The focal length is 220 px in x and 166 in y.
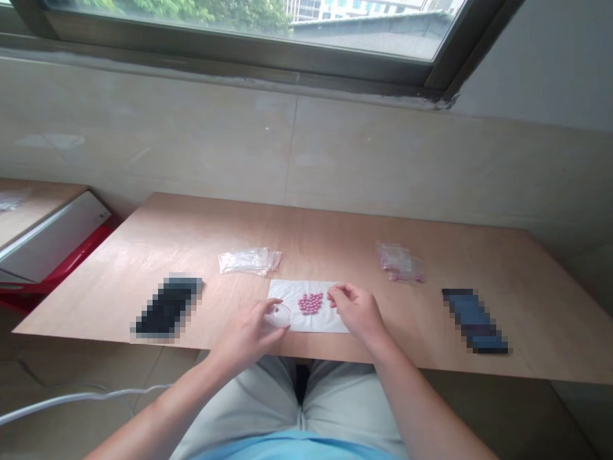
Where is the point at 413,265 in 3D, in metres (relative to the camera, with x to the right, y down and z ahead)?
(0.264, 0.116, 0.562)

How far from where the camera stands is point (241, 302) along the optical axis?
0.442 metres

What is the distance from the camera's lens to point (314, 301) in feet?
1.527

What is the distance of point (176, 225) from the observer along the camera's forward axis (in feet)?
1.935

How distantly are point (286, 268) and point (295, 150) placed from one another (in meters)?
0.380

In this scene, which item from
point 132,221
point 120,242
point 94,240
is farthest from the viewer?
point 94,240

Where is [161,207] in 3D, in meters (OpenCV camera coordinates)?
(-0.423, -0.085, 0.641)

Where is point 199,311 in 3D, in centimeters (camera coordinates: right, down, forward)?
(-20.6, 20.9, 41.2)

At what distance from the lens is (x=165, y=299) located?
405mm

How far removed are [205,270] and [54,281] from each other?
1.520ft

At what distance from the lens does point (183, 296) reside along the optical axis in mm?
413

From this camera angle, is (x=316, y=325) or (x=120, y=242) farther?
(x=120, y=242)

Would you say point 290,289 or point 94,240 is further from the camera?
point 94,240

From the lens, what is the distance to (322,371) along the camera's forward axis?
0.434 m

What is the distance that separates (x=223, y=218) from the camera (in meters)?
0.636

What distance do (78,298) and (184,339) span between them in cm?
24.1

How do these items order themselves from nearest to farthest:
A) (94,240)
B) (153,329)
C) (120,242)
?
1. (153,329)
2. (120,242)
3. (94,240)

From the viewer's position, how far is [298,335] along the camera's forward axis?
405mm

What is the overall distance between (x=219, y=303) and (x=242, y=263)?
0.125m

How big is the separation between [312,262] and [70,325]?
483mm

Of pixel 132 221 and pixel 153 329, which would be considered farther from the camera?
pixel 132 221

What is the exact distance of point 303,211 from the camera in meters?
0.711

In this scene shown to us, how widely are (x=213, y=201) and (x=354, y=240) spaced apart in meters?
0.457
